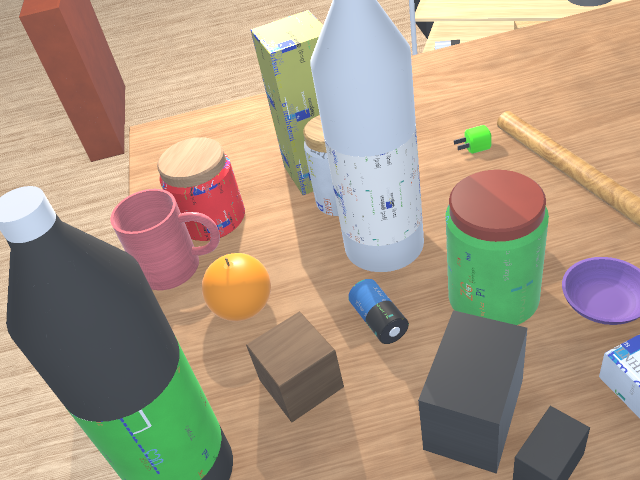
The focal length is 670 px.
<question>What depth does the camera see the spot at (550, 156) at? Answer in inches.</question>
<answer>Approximately 30.5 in</answer>
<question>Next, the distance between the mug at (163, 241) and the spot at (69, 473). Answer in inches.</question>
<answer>Approximately 32.7 in</answer>
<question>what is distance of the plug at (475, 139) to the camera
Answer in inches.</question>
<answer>Approximately 31.9 in</answer>
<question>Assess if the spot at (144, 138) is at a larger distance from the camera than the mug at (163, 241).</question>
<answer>Yes</answer>
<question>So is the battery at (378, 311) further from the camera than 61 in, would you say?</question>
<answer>No</answer>
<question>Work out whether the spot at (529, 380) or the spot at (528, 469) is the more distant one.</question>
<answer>The spot at (529, 380)</answer>
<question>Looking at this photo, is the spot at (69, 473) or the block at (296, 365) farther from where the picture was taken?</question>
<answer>The spot at (69, 473)</answer>
